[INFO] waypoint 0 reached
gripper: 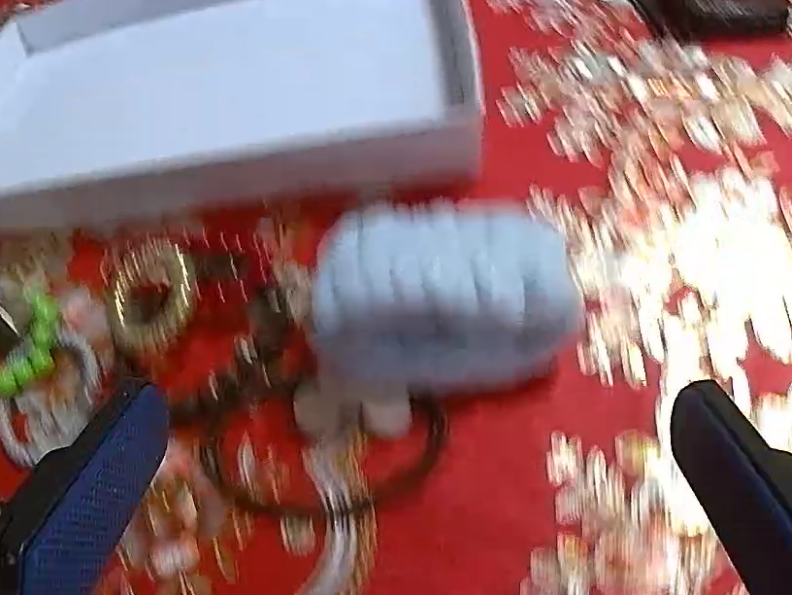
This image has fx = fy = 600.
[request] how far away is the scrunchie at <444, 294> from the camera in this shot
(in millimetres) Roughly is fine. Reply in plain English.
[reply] Depth: 162 millimeters.
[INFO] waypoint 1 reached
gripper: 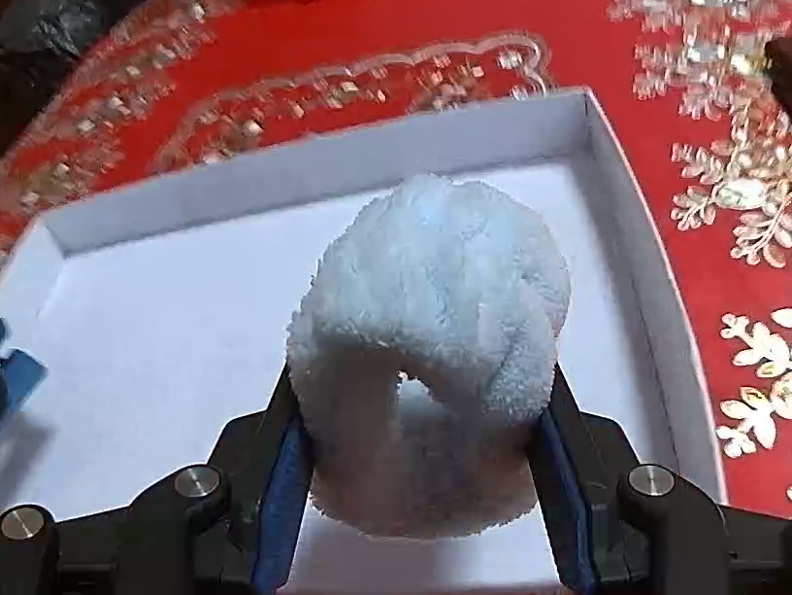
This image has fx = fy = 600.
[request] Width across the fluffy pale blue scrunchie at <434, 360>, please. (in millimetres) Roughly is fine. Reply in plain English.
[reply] roughly 44 millimeters
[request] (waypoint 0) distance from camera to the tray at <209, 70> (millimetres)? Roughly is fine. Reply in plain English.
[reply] 330 millimeters or so.
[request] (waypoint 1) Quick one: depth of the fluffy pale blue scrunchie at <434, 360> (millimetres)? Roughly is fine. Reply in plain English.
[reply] About 85 millimeters.
